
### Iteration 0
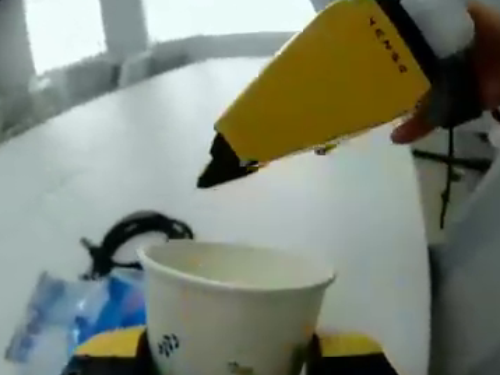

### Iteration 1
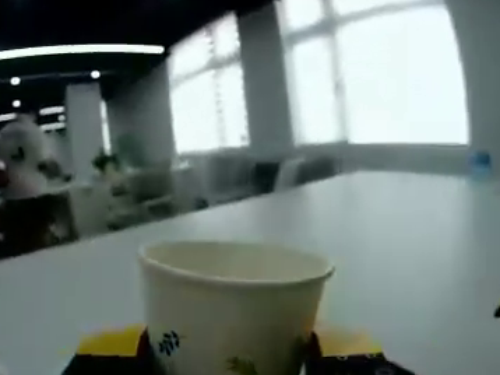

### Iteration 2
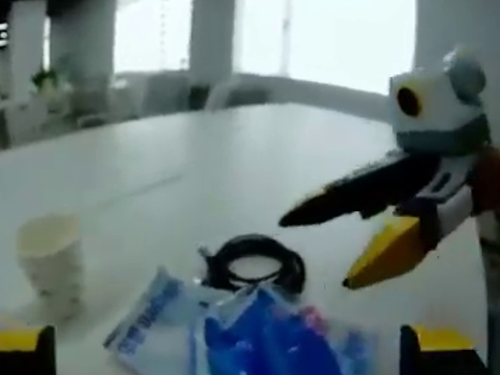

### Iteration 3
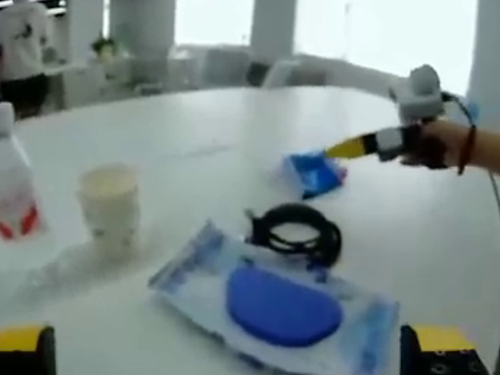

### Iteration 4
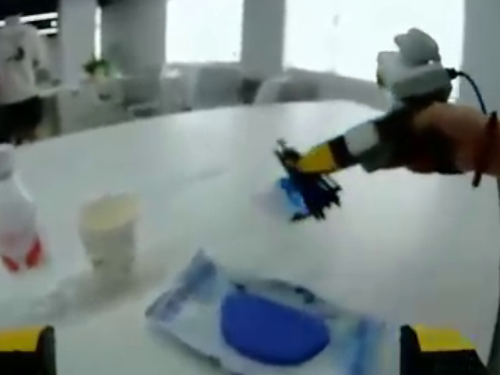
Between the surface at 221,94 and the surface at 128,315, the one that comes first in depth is the surface at 128,315.
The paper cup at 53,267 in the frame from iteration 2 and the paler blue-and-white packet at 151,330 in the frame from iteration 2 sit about 97 mm from each other.
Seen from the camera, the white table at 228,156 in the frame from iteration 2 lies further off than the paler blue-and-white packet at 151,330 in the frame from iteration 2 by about 521 mm.
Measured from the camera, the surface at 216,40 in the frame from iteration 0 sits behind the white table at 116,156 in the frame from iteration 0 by 1817 mm.
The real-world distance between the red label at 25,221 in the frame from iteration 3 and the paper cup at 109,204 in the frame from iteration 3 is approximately 81 mm.
